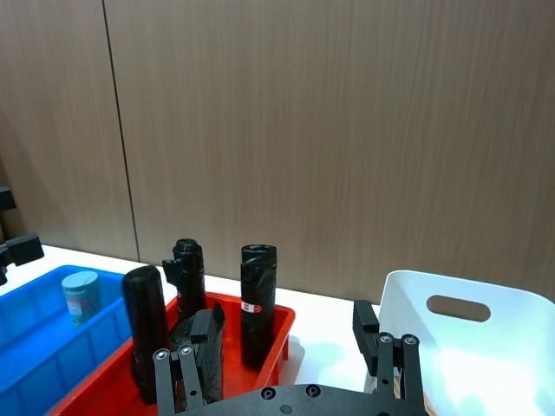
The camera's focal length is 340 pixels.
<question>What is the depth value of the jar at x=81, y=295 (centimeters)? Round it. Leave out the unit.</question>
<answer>50</answer>
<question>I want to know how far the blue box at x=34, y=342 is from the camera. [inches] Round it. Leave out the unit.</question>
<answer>20</answer>
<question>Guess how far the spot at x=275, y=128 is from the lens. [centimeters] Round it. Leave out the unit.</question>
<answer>57</answer>
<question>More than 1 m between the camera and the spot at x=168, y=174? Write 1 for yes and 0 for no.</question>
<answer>0</answer>
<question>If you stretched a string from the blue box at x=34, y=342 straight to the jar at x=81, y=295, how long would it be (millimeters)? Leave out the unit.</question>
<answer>100</answer>
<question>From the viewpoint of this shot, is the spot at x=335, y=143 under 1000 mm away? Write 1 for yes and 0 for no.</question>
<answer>1</answer>
